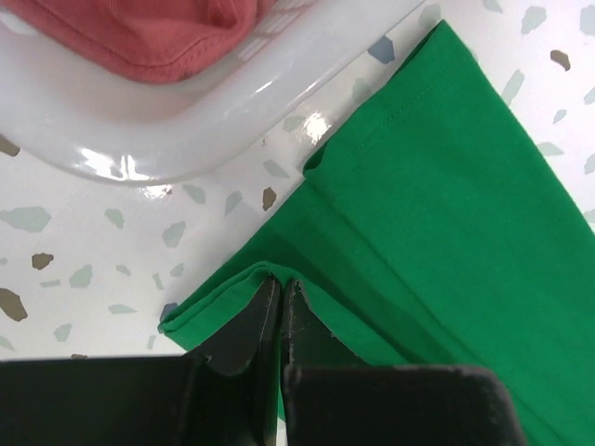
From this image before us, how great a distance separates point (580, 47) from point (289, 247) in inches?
7.17

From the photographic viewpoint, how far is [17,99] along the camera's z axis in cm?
7.2

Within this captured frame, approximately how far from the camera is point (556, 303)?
0.748 feet

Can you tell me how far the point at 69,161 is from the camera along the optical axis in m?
0.075

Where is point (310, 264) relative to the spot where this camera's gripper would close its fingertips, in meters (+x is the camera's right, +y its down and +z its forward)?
(0.012, -0.003, 0.054)

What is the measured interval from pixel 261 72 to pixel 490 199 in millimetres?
170

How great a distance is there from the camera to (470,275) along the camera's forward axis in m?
0.215

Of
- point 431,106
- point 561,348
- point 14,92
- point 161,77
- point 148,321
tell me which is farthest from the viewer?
point 561,348

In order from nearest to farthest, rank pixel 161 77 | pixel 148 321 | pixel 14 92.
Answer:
pixel 14 92, pixel 161 77, pixel 148 321

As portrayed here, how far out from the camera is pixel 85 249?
19.2 cm

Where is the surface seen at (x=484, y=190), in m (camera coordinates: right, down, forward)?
(0.101, -0.020, 0.200)

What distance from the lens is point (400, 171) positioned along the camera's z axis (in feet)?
0.632

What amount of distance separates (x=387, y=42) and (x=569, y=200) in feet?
0.452

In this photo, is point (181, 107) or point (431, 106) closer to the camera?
point (181, 107)

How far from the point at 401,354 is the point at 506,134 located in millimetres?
142

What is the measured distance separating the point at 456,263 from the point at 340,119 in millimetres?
108

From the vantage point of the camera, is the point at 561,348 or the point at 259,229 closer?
the point at 259,229

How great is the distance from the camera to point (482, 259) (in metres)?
0.213

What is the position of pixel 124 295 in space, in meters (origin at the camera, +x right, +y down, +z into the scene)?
(-0.101, 0.039, 0.203)

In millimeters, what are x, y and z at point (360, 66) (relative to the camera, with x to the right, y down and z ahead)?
(28, -78, 177)

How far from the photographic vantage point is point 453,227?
205mm

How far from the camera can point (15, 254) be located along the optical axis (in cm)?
19.0

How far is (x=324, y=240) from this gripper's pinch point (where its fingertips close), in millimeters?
59

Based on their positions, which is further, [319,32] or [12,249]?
[12,249]

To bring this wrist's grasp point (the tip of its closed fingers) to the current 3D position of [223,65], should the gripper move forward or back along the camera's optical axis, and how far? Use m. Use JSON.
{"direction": "back", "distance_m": 0.041}

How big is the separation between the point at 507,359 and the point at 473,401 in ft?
0.804

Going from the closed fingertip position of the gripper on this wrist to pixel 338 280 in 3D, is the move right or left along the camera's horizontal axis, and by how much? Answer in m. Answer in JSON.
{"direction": "right", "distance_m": 0.028}
